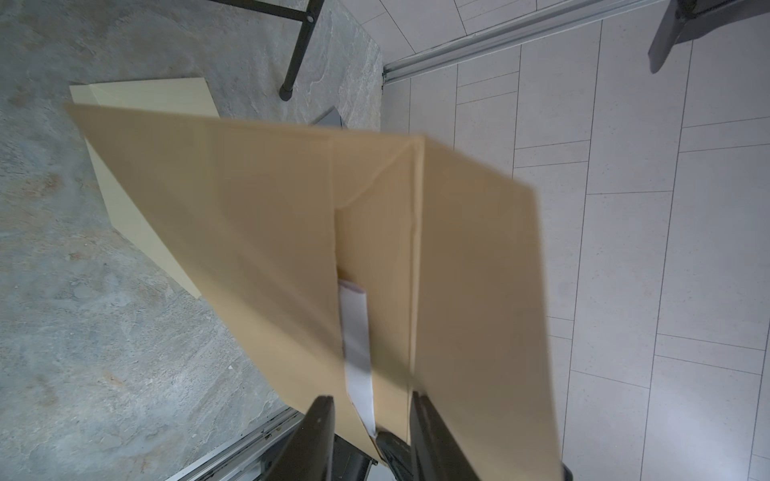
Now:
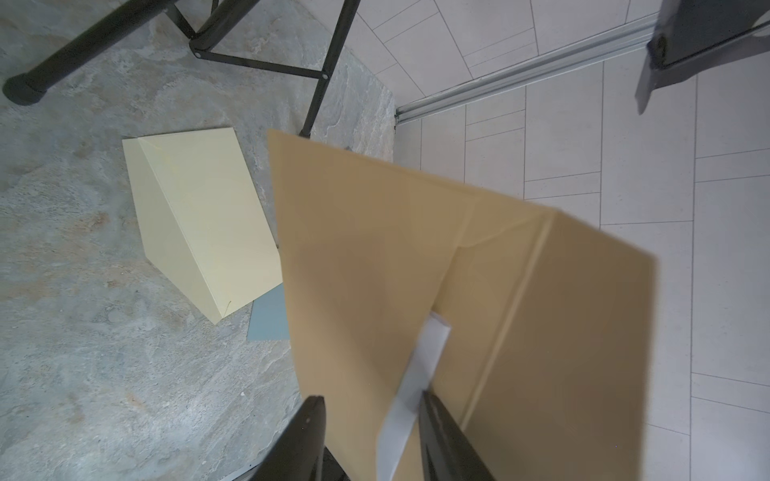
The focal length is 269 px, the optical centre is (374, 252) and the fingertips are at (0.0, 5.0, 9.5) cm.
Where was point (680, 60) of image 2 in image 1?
[707, 10]
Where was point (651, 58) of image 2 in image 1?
[679, 5]
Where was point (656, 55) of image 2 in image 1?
[684, 2]
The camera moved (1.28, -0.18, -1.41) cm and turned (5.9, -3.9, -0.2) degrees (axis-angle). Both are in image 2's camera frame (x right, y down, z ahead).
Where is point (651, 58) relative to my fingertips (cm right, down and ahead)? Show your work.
Same point in image 1: (679, 5)
Lens distortion: small
With the camera's turn undone = (679, 5) rotated by (-5.9, 3.9, 0.2) degrees = (695, 36)
Parallax in x = 695 - 651 = 44 px
Pixels from centre = 695 - 374 = 321 px
Depth = (focal length × move right - pixels from centre × move ahead) / parallax = (269 × 1.28 - 321 × (-1.41)) / 44 = (344.32 - (-452.61)) / 44 = 796.93 / 44 = 18.1 cm
Right of the camera ≈ 18.7 cm
Down from the camera ≈ -12.3 cm
From the fingertips = (right, down, depth) - fingertips = (18.7, -12.3, 18.1) - (0.0, 5.0, 9.5) = (18.7, -17.3, 8.6) cm
Between the fingers? no
